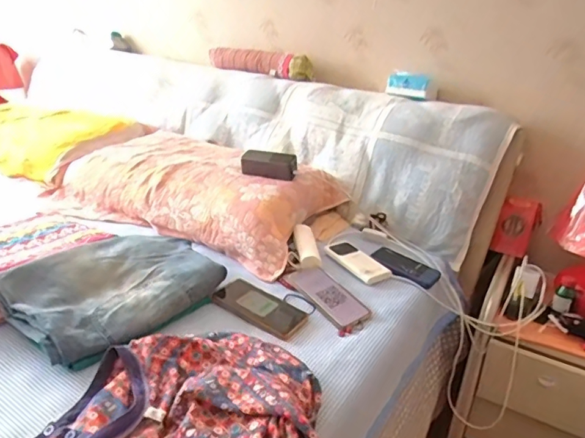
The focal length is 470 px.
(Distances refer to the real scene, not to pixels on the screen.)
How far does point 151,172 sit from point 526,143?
911mm

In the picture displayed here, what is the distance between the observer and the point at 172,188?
1.08 metres

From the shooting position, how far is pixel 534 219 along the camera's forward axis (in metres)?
1.24

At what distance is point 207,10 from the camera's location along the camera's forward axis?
1.61 m

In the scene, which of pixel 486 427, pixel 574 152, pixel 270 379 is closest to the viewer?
pixel 270 379

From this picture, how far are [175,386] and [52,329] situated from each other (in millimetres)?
196

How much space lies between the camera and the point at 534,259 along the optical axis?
4.004 ft

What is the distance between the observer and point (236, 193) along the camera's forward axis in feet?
3.40

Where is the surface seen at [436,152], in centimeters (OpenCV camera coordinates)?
(34.7, -16.1, 112.4)

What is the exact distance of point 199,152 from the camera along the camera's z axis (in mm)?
1258

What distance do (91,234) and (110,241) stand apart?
0.05 metres

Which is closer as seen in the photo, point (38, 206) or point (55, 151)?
point (38, 206)

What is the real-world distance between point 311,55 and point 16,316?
1342mm

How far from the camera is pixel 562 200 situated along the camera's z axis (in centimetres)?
122.4

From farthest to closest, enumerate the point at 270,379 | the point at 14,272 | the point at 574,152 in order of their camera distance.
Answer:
the point at 574,152 > the point at 14,272 > the point at 270,379

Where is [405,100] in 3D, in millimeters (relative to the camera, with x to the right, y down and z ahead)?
(298, -314, 1235)

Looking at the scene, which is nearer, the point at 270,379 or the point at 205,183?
the point at 270,379

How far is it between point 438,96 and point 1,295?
3.543 ft

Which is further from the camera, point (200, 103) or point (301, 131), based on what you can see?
point (200, 103)

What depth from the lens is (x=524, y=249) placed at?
1.23 metres

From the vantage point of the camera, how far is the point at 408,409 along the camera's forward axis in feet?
3.06

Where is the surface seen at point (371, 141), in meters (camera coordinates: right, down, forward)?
(0.202, -0.197, 1.193)

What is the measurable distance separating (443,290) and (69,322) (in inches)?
27.80
